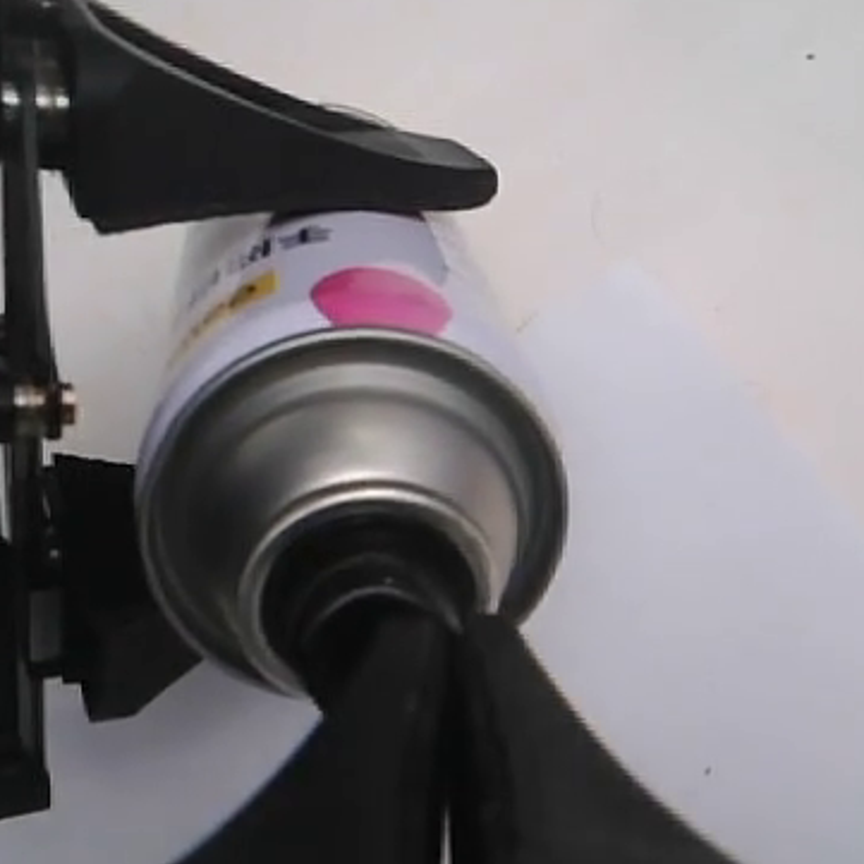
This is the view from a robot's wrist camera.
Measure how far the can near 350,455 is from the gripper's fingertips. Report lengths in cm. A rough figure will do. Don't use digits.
Four centimetres.

